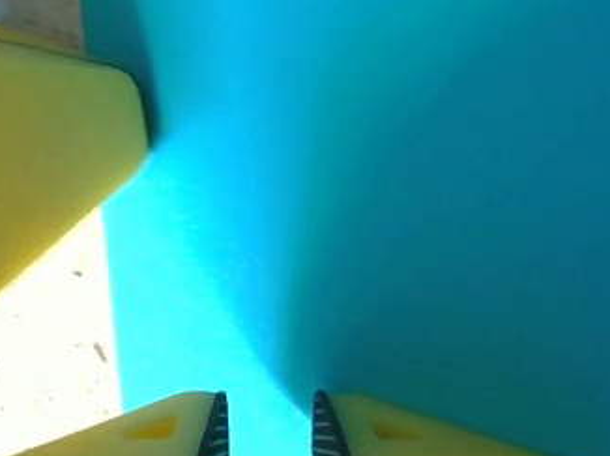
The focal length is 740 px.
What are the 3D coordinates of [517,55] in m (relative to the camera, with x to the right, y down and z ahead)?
(0.022, -0.018, 0.076)

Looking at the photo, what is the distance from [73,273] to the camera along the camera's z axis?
0.14 metres

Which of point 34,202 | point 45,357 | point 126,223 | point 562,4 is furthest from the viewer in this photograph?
point 45,357

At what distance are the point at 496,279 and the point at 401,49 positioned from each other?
1.14 inches

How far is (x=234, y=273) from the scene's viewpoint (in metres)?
0.11

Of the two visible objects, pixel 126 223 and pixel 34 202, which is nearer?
pixel 34 202

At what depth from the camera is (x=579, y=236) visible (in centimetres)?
8.0

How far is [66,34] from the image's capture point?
11.5 cm

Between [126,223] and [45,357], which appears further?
[45,357]

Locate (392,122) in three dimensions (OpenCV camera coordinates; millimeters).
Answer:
(10, -13, 87)

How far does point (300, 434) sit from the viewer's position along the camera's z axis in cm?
11.7

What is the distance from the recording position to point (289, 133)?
9.7 centimetres

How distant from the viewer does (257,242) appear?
10.7 cm

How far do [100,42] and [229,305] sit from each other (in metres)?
0.05

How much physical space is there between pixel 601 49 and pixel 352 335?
0.05 metres

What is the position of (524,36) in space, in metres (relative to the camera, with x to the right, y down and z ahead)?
(0.022, -0.020, 0.075)

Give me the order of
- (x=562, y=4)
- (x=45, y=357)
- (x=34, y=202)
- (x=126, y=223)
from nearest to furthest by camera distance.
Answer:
(x=562, y=4) → (x=34, y=202) → (x=126, y=223) → (x=45, y=357)

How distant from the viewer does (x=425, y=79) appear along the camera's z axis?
0.08 metres

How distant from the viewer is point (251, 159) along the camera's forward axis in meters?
0.10

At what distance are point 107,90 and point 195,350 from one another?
48 mm

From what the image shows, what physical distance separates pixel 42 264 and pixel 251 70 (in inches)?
2.80

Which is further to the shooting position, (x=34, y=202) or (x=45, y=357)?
(x=45, y=357)

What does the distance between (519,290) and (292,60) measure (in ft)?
0.13
